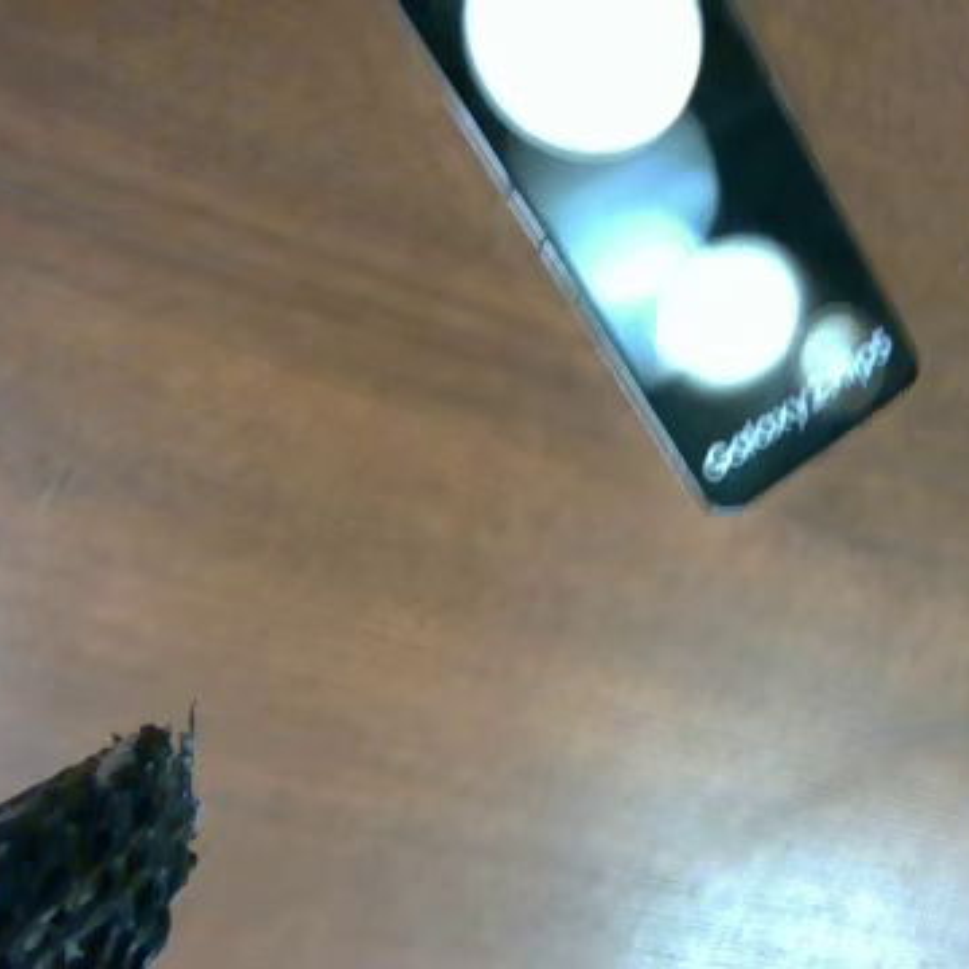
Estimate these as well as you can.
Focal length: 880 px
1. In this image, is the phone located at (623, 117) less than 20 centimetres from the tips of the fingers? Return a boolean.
true
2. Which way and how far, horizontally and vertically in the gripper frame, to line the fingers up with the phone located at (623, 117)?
0.3 centimetres to the right / 6.0 centimetres up
